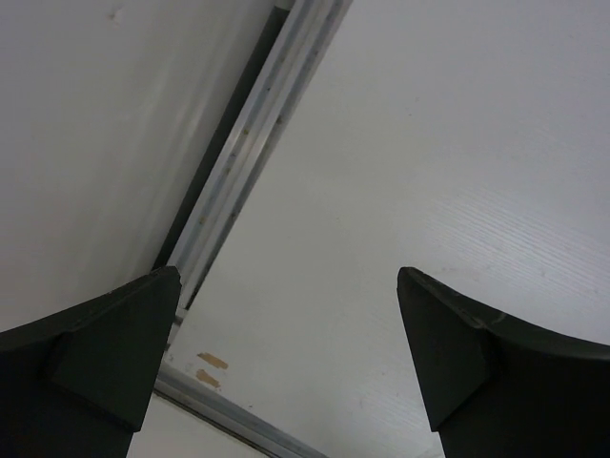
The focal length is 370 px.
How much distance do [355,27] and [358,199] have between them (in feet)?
0.570

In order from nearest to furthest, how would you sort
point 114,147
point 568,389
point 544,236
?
point 568,389
point 114,147
point 544,236

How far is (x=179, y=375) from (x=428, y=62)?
0.394 metres

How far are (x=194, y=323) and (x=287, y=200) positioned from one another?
6.00 inches

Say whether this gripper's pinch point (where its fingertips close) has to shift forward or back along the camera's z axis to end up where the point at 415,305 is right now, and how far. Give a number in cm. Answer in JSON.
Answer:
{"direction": "back", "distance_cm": 2.0}

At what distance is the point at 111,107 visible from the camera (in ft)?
0.863

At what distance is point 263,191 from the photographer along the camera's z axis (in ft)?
1.213

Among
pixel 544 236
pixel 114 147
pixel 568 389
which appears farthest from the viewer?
pixel 544 236

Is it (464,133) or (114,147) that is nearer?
(114,147)

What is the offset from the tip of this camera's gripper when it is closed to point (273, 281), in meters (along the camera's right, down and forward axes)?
(-0.028, 0.030, 0.215)

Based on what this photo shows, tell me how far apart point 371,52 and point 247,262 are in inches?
9.52

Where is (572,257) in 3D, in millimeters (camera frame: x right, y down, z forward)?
(247, 21, 344)

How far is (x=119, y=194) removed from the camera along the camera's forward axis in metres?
0.316

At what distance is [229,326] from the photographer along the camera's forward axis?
1.201 feet

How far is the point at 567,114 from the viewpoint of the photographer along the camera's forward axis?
0.350m

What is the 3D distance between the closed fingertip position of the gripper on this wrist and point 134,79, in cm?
21.8

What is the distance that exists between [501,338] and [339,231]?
0.940 feet

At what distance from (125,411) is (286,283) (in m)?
0.262

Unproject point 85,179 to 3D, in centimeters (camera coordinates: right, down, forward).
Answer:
(-16.2, -4.0, 26.9)

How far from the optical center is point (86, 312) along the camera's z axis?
0.095m

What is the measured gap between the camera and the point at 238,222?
370 mm

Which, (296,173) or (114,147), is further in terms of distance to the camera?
(296,173)

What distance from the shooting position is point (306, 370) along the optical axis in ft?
1.175

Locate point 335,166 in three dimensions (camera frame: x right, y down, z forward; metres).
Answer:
(0.028, -0.066, 0.365)

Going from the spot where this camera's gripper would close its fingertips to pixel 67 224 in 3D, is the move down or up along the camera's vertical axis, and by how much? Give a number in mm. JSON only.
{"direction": "up", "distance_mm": 23}

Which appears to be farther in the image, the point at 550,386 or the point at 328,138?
the point at 328,138

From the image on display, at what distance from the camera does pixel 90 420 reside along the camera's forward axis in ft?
0.283
